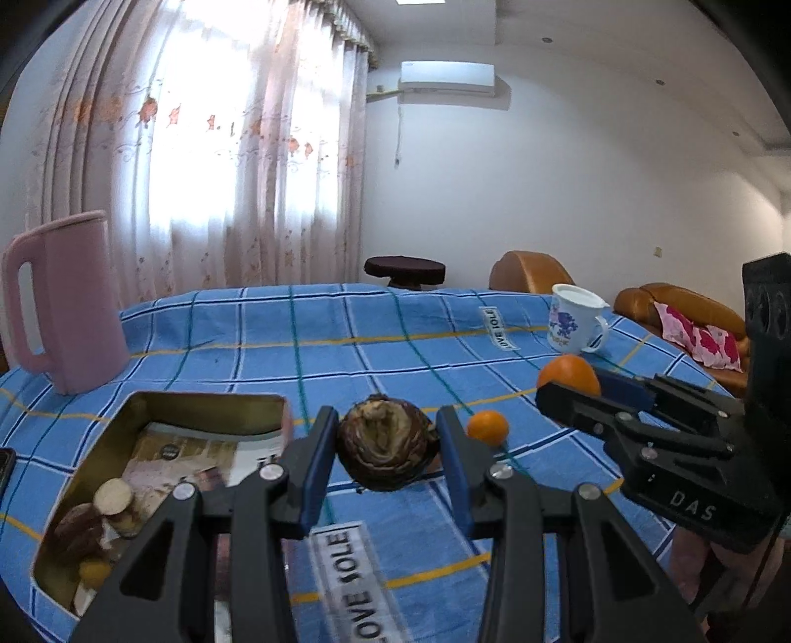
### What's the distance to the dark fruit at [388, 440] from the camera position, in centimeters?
That's 10.3 cm.

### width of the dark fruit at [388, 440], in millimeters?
Best guess: 35 mm.

